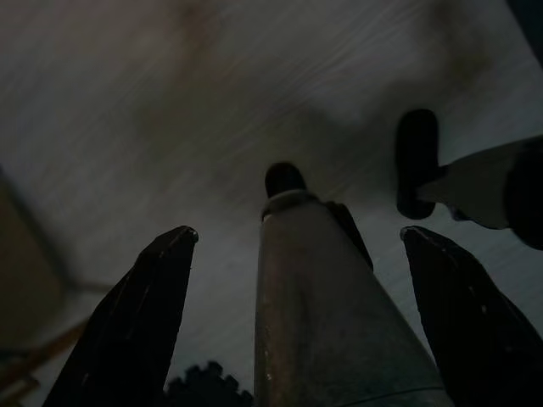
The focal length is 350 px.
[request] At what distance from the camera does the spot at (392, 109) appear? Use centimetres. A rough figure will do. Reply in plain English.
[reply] 58 cm, roughly.
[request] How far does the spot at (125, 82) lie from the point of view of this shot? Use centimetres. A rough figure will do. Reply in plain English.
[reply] That's 60 cm.
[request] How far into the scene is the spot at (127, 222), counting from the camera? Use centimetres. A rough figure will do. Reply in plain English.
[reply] I'd estimate 66 cm.
